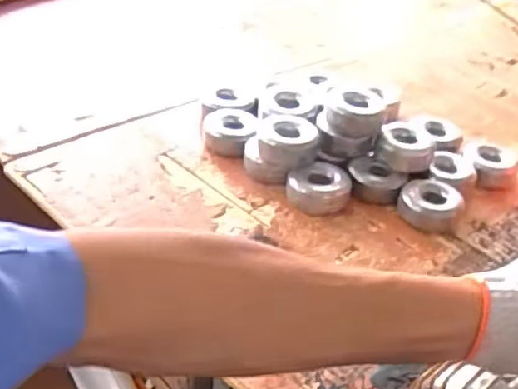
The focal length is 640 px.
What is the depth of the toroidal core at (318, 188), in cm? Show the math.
Opposite edges: (285, 188), (352, 188)
Real size ~ 8.0 cm
Size in pixels = 352 - 285 = 67 px
Depth = focal length * real size / size in pixels = 640 * 8.0 / 67 = 76.4 cm
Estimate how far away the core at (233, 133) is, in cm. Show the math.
Opposite edges: (201, 125), (257, 125)
Real size ~ 7.4 cm
Size in pixels = 257 - 201 = 56 px
Depth = focal length * real size / size in pixels = 640 * 7.4 / 56 = 84.6 cm
